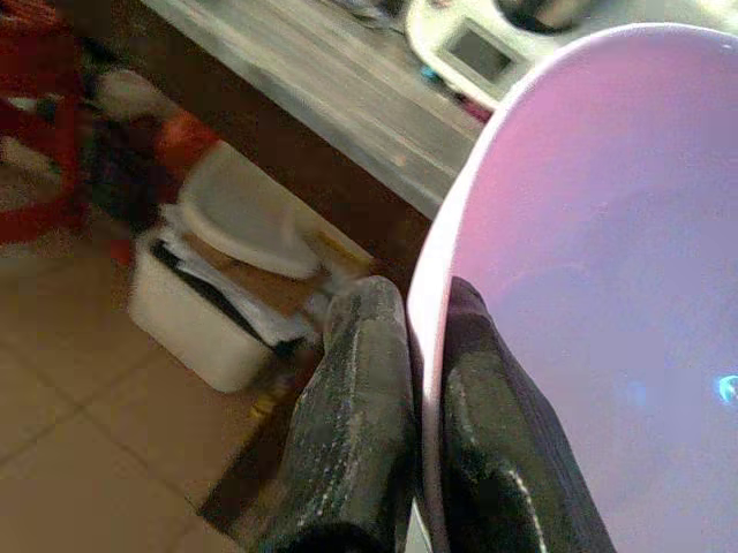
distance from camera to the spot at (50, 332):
34.8 inches
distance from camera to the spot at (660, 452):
5.6 inches
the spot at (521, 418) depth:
2.3 inches
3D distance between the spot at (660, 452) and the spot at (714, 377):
1.2 inches
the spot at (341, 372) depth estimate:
2.6 inches
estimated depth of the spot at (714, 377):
5.8 inches
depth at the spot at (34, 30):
30.6 inches
